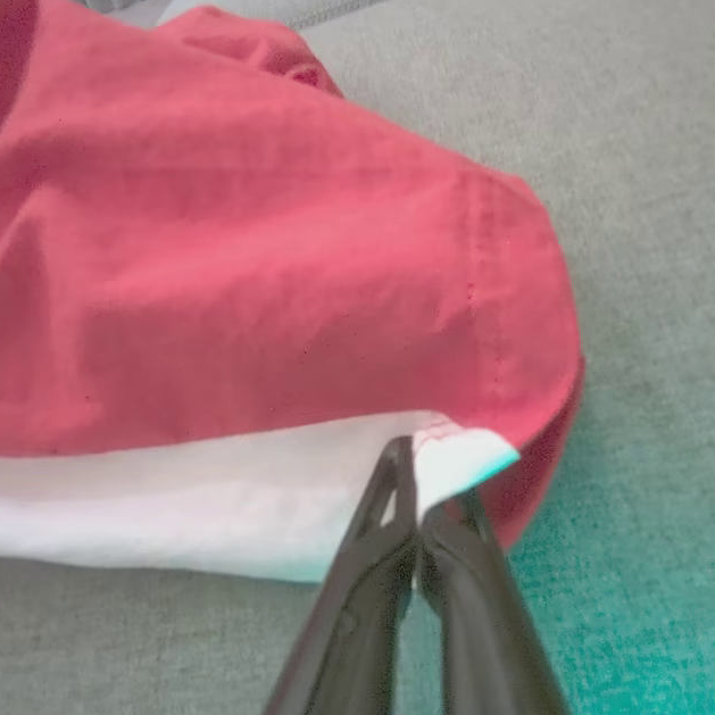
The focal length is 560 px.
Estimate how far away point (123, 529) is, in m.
0.112
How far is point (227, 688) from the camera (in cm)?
10.8
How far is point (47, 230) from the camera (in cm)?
11.2
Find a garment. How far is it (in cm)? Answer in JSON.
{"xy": [117, 281], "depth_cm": 10.9}
